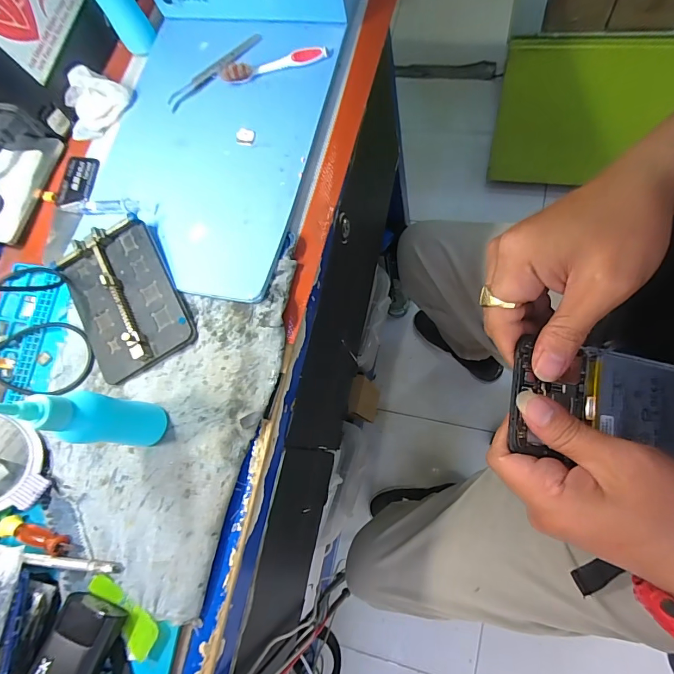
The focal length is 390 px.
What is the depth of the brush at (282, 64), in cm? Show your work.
Edges: (221, 77), (329, 50)
True size across the view ≈ 10.7 cm
Apparent size = √((329 - 221)² + (77 - 50)²) = 111 px
Depth = focal length × true size / apparent size = 390 × 10.7 / 111 = 37.6 cm
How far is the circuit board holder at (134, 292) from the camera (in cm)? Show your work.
Edges: (94, 232), (157, 364)
True size across the view ≈ 12.6 cm
Apparent size = √((157 - 94)² + (364 - 232)²) = 146 px
Depth = focal length × true size / apparent size = 390 × 12.6 / 146 = 33.7 cm
